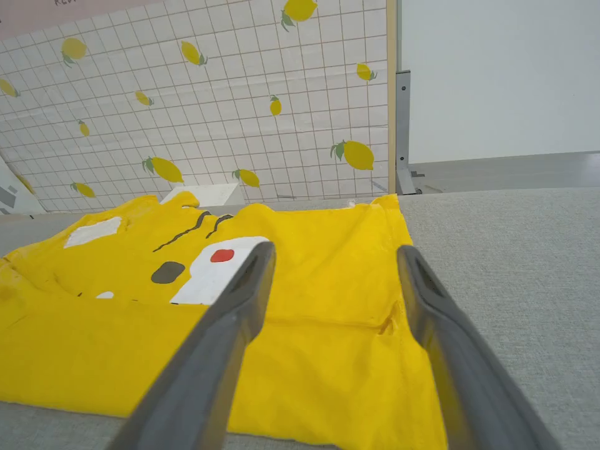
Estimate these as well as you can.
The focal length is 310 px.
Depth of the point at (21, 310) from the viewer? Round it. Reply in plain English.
In camera coordinates, the point at (21, 310) has a depth of 30cm.
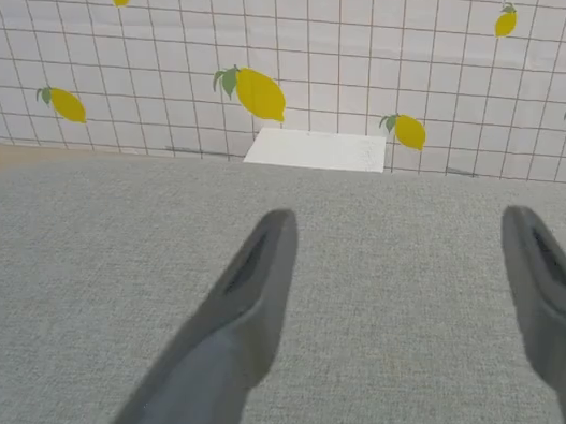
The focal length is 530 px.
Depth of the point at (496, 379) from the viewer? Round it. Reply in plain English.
In camera coordinates, the point at (496, 379) has a depth of 22cm.
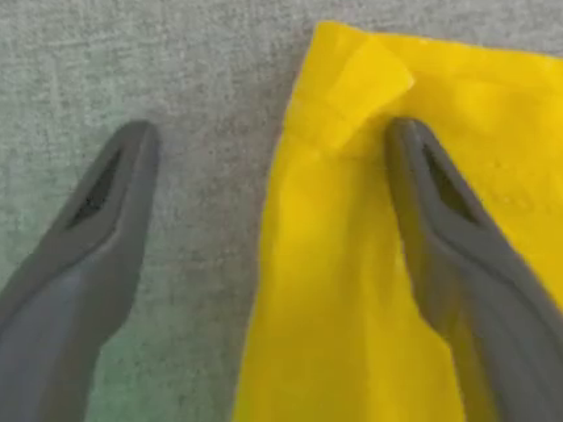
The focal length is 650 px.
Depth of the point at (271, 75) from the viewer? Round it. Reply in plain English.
In camera coordinates, the point at (271, 75) has a depth of 11cm.
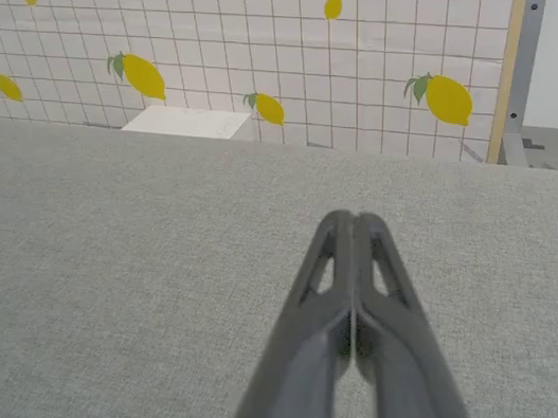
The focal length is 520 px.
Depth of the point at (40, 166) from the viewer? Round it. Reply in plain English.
In camera coordinates, the point at (40, 166) has a depth of 45cm.
